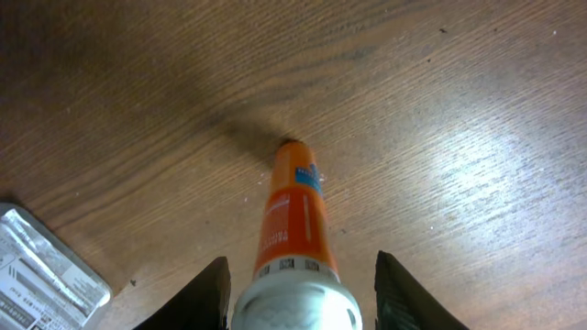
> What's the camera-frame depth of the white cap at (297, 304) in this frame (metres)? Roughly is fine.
Looks like 0.07 metres.
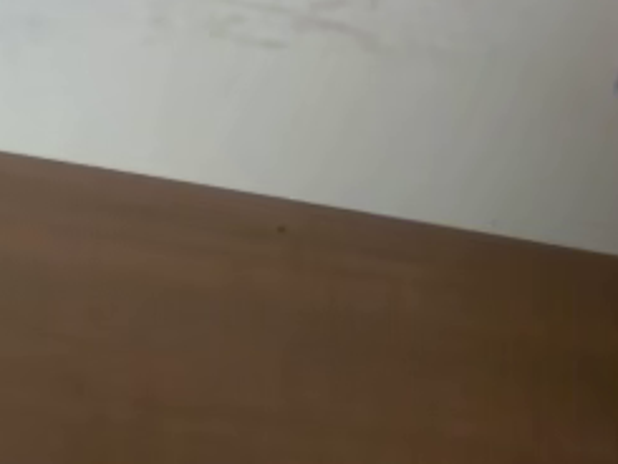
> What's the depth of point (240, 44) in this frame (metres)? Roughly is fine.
Looks like 0.58 metres.
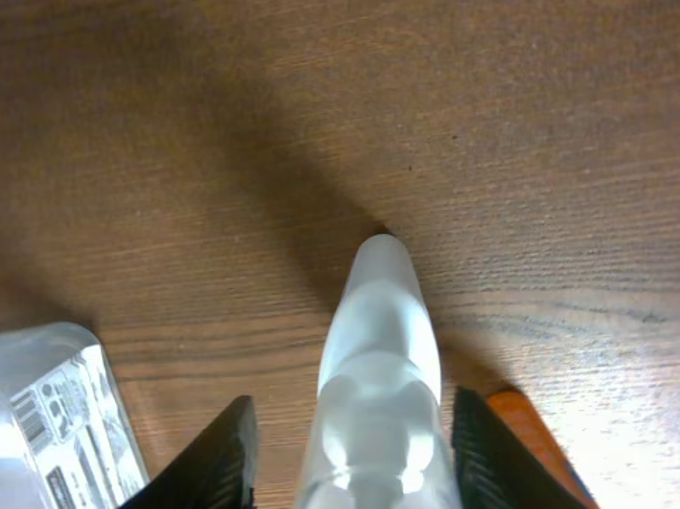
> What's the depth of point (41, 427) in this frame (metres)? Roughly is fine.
Looks like 0.17 metres.
